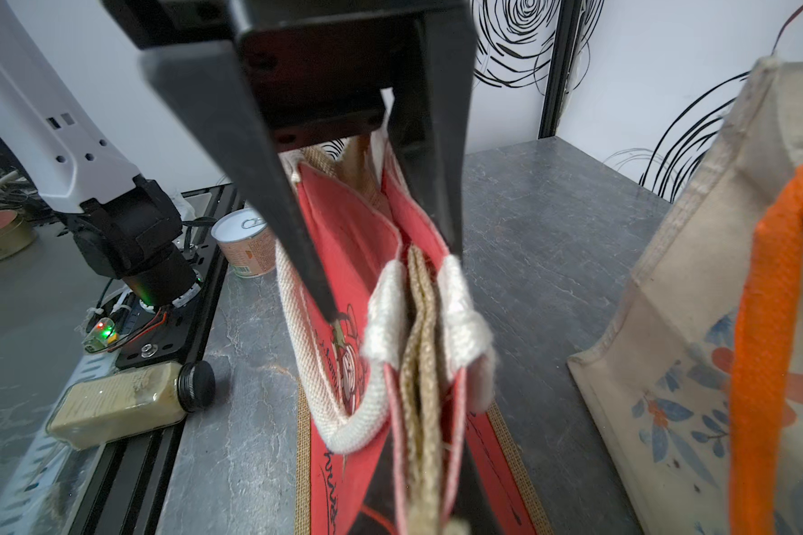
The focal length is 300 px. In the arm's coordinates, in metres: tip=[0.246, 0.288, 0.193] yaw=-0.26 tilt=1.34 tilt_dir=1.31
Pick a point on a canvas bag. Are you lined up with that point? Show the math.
Canvas bag: at (655, 374)
Spot straight below the gripper: (427, 435)
Offset right in the image ≈ 0.170 m
Offset up in the image ≈ 0.086 m
Image right, in the arm's axes = (cos(yaw), sin(yaw)) = (cos(-0.26), sin(-0.26)) = (0.966, -0.257)
Image up, in the arm's axes = (-sin(yaw), cos(yaw)) = (0.257, 0.966)
Move = offset right × image right + offset up × image up = 0.170 × (0.966, -0.257) + 0.086 × (0.257, 0.966) = (0.186, 0.039) m
Target = tip + move = (0.246, 0.288) + (0.186, 0.039) = (0.432, 0.327) m
Length of the move = √(0.186² + 0.039²) = 0.190 m
Lined up (within 0.02 m)? 0.190 ≥ 0.02, so no
